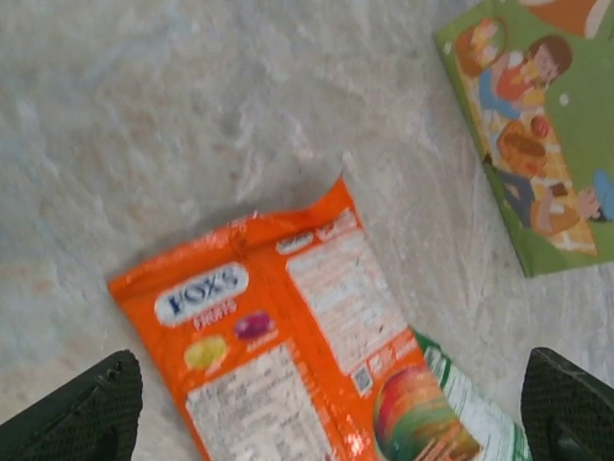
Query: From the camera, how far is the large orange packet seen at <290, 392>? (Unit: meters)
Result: Around 0.219 m.
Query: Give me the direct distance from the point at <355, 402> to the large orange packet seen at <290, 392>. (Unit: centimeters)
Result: Around 3.5 cm.
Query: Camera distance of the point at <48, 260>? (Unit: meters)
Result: Around 0.209 m.
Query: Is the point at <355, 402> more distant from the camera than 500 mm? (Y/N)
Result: N.
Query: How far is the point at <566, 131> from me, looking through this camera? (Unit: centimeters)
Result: Around 30.1 cm.
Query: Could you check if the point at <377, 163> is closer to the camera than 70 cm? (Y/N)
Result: Y.
